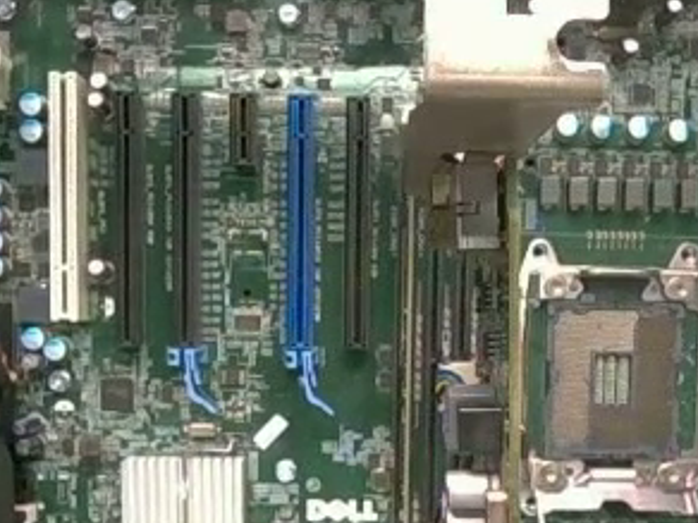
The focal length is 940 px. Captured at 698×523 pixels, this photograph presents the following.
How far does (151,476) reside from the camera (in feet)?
1.114

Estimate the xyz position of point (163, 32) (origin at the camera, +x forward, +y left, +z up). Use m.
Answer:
(0.351, 0.065, 0.081)

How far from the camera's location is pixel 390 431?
0.344m

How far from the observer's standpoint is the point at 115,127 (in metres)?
0.348

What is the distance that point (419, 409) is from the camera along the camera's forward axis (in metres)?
0.341

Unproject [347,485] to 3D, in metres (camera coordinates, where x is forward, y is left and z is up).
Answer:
(0.343, 0.000, -0.083)

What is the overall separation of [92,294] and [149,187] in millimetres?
44

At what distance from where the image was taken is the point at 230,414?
34.5cm

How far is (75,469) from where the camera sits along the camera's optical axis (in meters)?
0.344

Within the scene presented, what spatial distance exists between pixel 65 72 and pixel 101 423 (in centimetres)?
12.5

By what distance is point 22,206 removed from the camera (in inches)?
13.70

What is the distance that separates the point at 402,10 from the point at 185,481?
7.39 inches

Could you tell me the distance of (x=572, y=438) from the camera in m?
0.341
